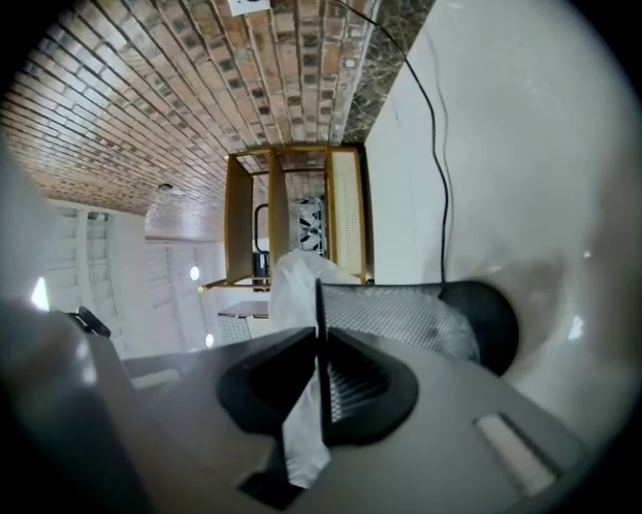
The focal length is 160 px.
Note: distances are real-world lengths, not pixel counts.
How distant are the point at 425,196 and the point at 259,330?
248.1cm

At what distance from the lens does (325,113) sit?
0.490m

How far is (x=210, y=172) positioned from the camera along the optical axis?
848 mm

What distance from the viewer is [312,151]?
760 mm

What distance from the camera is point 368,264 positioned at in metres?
0.721

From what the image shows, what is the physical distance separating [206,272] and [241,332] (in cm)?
399.4

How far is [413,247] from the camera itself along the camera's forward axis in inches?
15.29

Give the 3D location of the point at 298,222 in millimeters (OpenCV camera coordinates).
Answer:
(-228, -355, 1568)

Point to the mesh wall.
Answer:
[400, 310]

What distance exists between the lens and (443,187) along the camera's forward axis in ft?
0.846

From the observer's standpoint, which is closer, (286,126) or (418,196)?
(418,196)

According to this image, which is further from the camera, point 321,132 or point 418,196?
point 321,132

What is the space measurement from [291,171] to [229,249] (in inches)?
23.33

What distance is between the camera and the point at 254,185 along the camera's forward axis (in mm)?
1165

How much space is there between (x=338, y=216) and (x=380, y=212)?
0.179 meters

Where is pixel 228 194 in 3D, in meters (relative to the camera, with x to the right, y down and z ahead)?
(-0.434, -0.293, 0.642)

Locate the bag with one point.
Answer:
(297, 274)

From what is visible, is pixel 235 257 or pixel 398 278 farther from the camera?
pixel 235 257

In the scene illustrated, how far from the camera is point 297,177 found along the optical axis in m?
1.073
